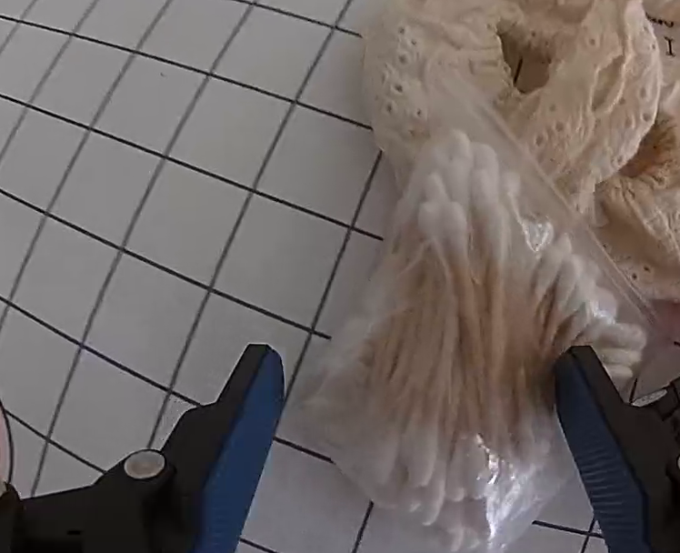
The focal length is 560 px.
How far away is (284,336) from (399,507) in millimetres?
51

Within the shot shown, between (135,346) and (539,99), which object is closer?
(539,99)

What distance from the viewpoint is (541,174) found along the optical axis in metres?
0.115

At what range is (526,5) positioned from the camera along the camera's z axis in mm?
135

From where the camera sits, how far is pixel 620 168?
0.116 meters

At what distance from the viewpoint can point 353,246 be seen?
0.475 feet

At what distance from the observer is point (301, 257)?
0.145 meters

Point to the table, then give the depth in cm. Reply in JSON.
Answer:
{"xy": [74, 99], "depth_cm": 15.7}

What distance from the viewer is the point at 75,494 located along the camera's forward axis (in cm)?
7.7

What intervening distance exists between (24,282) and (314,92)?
4.04 inches

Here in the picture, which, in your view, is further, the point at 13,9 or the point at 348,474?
the point at 13,9

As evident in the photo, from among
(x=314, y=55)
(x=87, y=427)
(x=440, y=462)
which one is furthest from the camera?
(x=314, y=55)

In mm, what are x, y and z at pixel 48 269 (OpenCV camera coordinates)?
(-85, 0, 146)

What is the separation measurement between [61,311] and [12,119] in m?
0.068

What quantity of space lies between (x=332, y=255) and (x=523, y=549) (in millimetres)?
92

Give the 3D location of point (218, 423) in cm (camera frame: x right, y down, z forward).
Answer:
(-2.1, 2.5, 9.1)

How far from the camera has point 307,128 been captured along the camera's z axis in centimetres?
15.2

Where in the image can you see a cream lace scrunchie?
[537,81]

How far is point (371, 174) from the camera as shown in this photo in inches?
5.86
